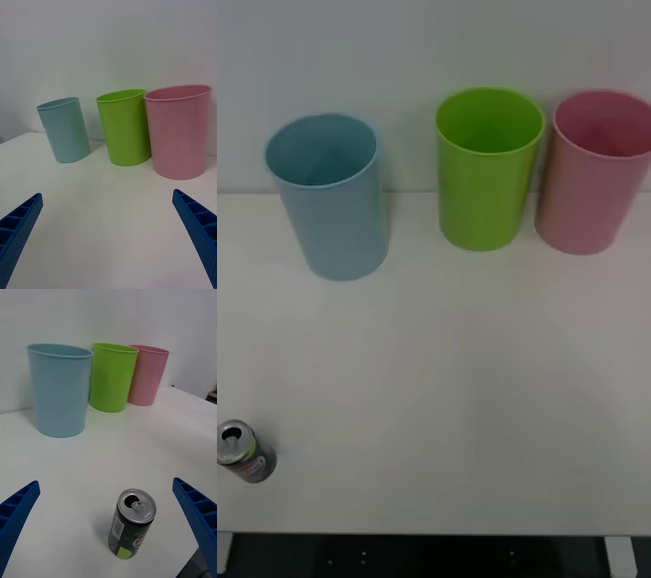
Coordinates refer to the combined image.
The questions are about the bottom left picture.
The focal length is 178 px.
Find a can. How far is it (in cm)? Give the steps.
Position in the image: (131, 523)
Edge pixels: (112, 519), (148, 528)
Span in pixels = sqrt((148 - 112)^2 + (528 - 519)^2) = 37 px
Physical span: about 4.9 cm
Depth = focal length * physical span / span in pixels = 178 * 4.9 / 37 = 23.6 cm
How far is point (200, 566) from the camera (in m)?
0.280
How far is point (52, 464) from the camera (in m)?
0.415
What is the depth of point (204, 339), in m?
1.070
